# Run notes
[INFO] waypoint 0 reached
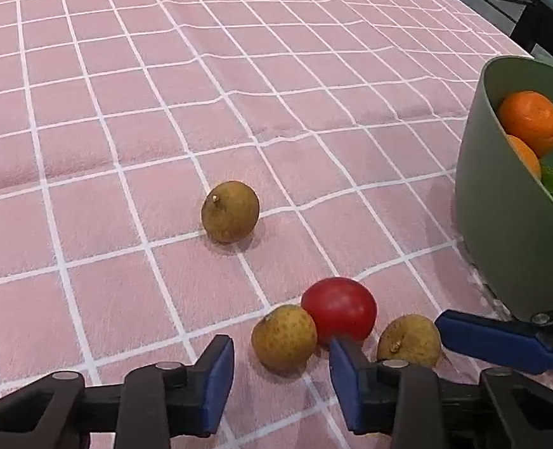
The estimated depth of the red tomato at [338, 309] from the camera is 0.185 m.
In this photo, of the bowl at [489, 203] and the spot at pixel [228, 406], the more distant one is the bowl at [489, 203].
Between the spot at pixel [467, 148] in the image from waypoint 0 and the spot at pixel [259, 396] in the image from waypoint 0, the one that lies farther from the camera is the spot at pixel [467, 148] in the image from waypoint 0.
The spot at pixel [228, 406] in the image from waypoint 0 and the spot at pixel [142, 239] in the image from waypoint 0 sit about 0.086 m from each other.
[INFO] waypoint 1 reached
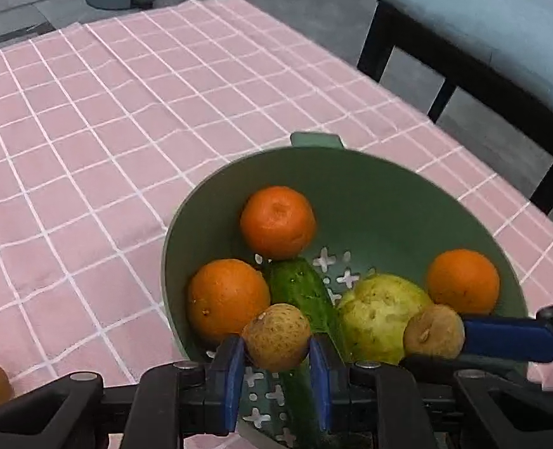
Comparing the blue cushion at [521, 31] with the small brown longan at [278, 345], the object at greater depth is the blue cushion.
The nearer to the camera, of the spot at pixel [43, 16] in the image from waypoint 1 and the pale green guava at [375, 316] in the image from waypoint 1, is the pale green guava at [375, 316] in the image from waypoint 1.
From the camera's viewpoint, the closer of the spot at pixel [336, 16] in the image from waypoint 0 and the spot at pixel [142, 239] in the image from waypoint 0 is the spot at pixel [142, 239] in the image from waypoint 0.
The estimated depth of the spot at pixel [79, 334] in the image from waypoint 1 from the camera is 0.261 m.
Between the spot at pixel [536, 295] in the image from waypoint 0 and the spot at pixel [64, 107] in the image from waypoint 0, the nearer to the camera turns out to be the spot at pixel [536, 295] in the image from waypoint 0.
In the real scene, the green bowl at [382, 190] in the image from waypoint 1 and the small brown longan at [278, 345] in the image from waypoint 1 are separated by 0.183 m, point to point.
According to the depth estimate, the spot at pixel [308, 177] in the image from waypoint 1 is 0.298 m from the camera.
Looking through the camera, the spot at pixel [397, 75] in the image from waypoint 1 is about 1.445 m away.
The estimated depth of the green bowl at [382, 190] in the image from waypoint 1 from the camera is 0.303 m.
